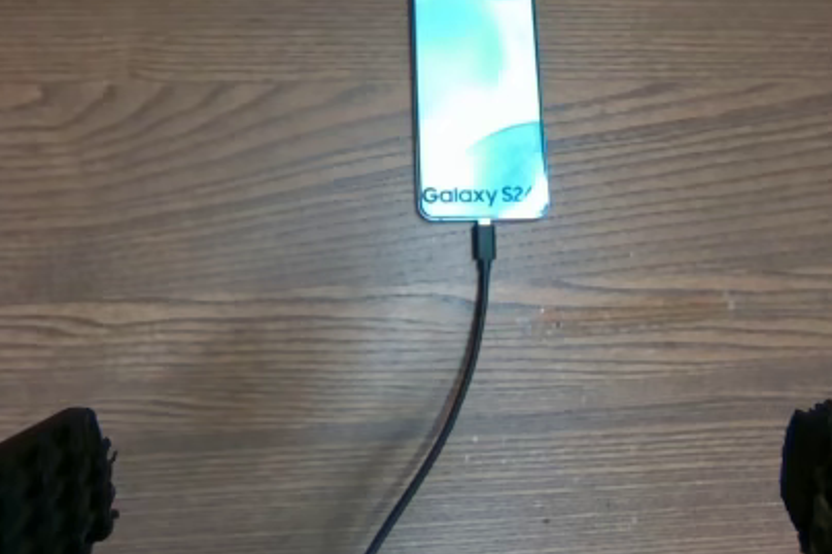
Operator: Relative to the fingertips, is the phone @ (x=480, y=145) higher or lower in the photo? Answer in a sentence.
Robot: In the photo, the phone @ (x=480, y=145) appears higher than the fingertips.
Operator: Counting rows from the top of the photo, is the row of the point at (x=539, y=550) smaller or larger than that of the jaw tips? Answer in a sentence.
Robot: The row number is larger for the point at (x=539, y=550).
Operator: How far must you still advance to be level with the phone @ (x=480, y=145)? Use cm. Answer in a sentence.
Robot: Projected onto the approach axis, the distance from the fingertips to the phone @ (x=480, y=145) comes to 29.5 cm.
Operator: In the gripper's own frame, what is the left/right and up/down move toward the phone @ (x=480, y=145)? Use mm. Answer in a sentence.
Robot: The in-plane displacement from the gripper axis to the phone @ (x=480, y=145) amounts to 27 mm to the right and 64 mm down.
